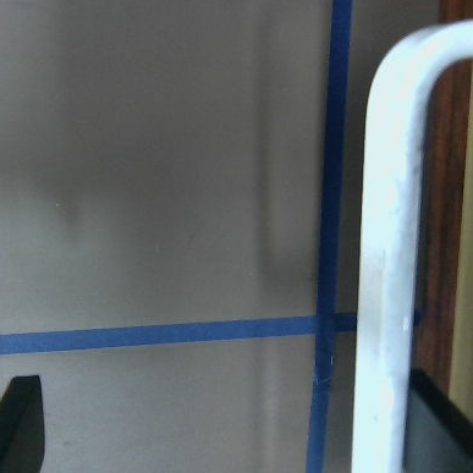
Q: Find the left/right offset of the white bar handle relative to the tips of the gripper.
A. left by 3.6 centimetres
B. right by 3.6 centimetres
A: B
